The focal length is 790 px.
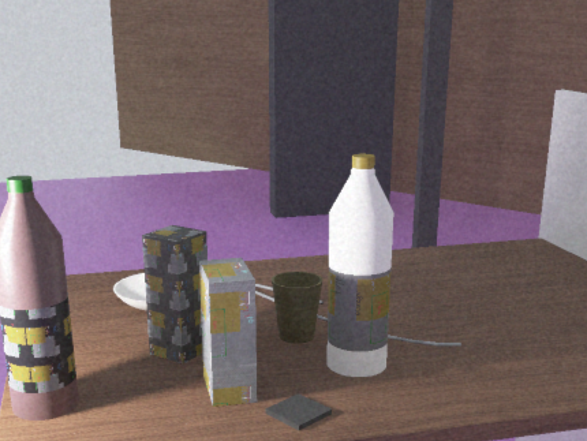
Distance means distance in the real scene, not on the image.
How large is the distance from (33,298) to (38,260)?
0.049m

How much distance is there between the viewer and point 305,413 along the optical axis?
100.6cm

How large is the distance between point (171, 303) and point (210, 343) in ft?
0.523

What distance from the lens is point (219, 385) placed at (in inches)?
40.46

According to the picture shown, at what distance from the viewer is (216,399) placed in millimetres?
1032

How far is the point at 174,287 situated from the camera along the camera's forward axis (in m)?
1.136

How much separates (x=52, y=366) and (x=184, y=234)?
0.280m

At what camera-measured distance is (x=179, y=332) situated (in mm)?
1151

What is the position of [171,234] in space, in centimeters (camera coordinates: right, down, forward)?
(-17.9, 2.0, 115.2)

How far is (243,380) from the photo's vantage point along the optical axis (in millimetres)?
1034

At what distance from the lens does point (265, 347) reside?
122.5cm

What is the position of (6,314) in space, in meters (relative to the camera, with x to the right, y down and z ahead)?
(-0.359, 0.117, 0.963)

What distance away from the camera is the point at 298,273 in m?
1.279

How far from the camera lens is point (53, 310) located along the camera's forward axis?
97.2 centimetres

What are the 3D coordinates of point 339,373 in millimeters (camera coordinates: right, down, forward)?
(67, 222, 1135)

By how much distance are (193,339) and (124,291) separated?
0.288 meters
